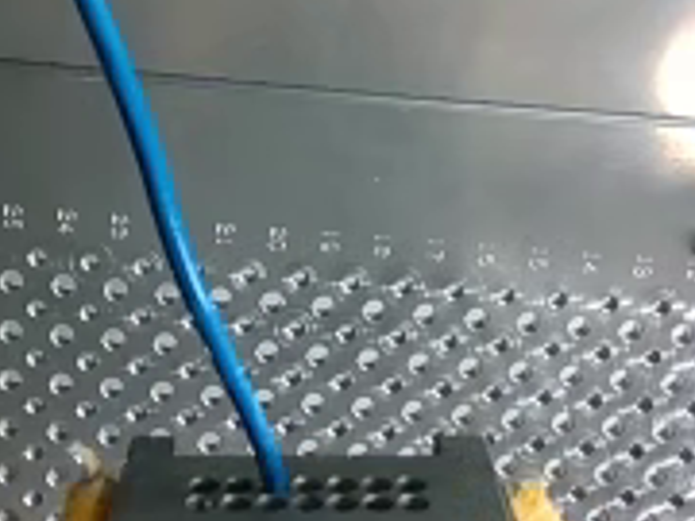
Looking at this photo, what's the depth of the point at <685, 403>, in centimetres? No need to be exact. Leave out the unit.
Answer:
46
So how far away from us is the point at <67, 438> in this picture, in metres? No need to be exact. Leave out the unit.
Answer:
0.45
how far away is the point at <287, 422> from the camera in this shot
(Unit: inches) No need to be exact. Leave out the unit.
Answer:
18
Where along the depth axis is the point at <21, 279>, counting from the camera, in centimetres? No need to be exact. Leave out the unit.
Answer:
44
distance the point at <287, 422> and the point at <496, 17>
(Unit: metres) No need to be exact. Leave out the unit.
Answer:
0.17
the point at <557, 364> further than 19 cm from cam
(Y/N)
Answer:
Y
